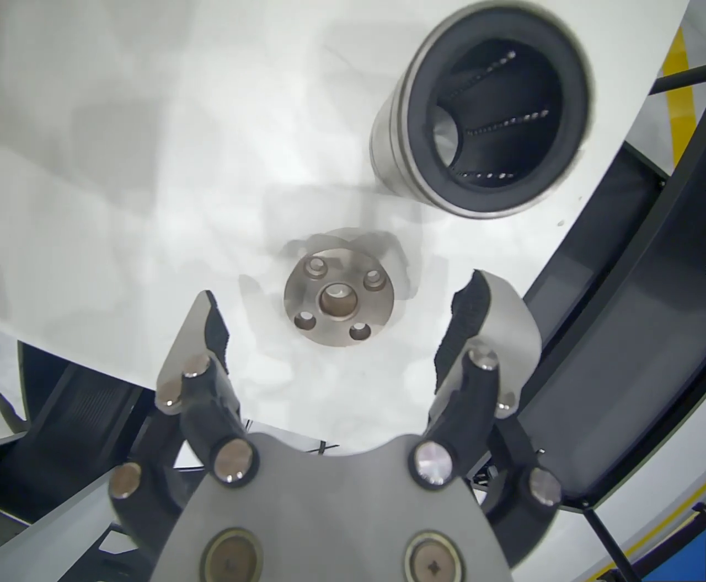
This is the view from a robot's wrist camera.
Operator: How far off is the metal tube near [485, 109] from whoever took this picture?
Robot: Estimated at 92mm.
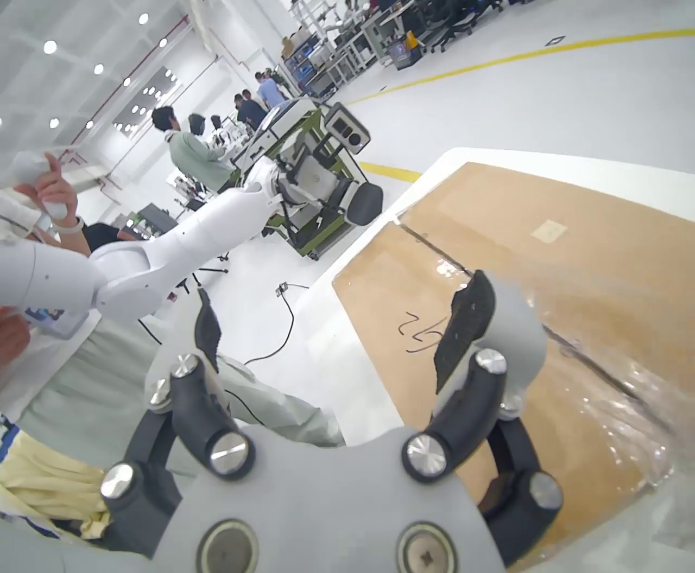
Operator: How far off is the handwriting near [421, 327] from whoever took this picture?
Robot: Estimated at 237mm.
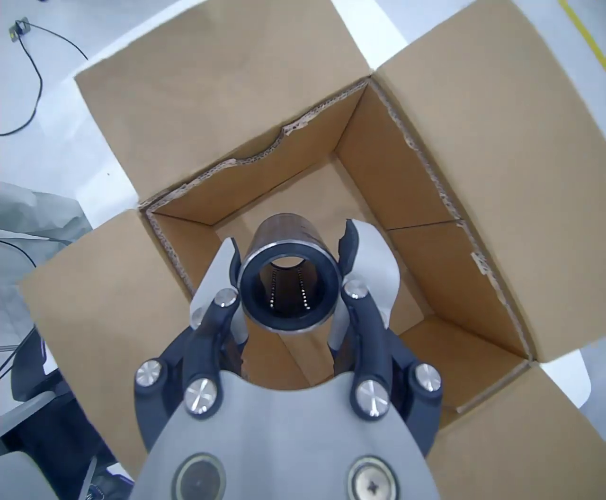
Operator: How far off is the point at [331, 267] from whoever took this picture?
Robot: Estimated at 103mm.
